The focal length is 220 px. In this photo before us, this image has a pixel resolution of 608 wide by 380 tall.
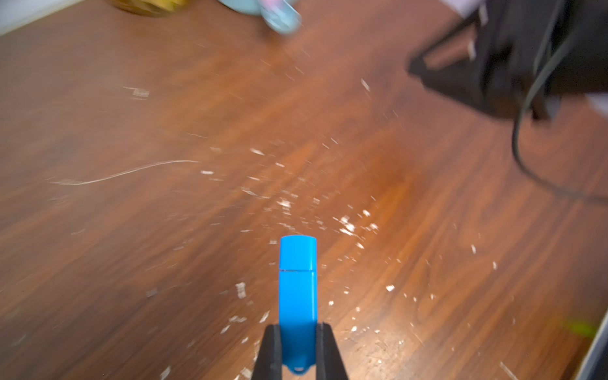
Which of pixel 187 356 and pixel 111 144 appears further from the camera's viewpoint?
pixel 111 144

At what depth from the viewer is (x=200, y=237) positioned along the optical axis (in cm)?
21.1

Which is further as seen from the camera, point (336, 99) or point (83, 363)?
point (336, 99)

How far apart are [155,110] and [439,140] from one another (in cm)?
34.5

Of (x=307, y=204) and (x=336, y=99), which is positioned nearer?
(x=307, y=204)

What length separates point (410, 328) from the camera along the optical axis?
0.20 meters

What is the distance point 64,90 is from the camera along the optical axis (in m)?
0.26

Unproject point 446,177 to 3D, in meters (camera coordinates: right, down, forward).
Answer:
(0.166, -0.013, 0.258)

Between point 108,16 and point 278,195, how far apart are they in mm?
339

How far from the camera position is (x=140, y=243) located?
0.672ft

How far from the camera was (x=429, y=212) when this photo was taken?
240 mm

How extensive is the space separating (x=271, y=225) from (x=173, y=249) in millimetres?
95

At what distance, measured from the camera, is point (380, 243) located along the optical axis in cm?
22.3

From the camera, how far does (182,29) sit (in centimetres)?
30.8

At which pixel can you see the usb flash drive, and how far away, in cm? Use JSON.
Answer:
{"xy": [297, 291], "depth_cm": 8.8}

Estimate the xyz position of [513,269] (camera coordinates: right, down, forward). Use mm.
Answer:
(218, 78, 225)

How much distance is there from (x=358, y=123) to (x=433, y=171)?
4.03 inches

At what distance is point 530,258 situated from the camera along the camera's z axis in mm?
230
